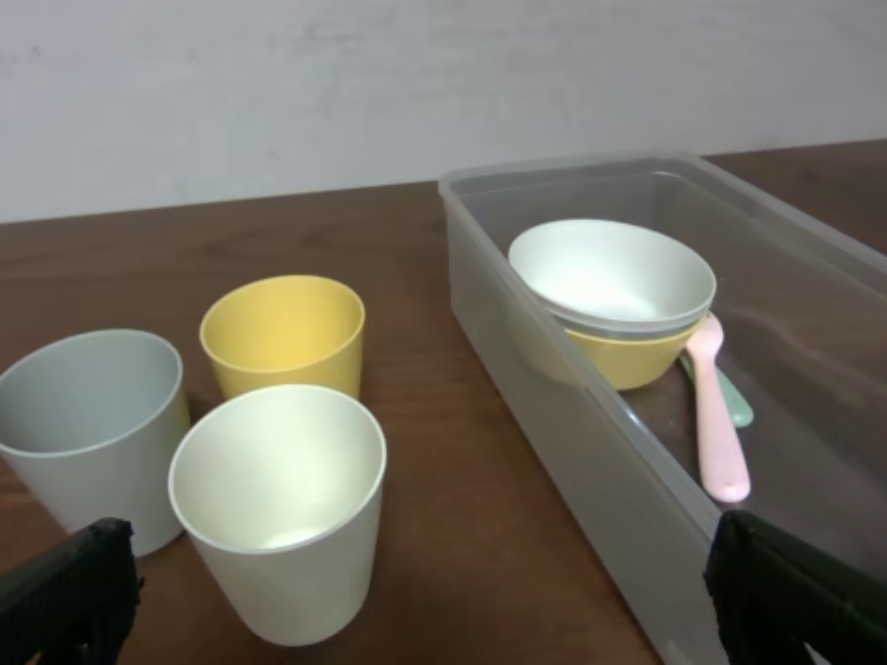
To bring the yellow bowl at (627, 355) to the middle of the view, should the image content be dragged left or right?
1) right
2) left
2
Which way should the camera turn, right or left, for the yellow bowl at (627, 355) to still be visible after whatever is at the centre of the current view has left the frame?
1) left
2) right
2
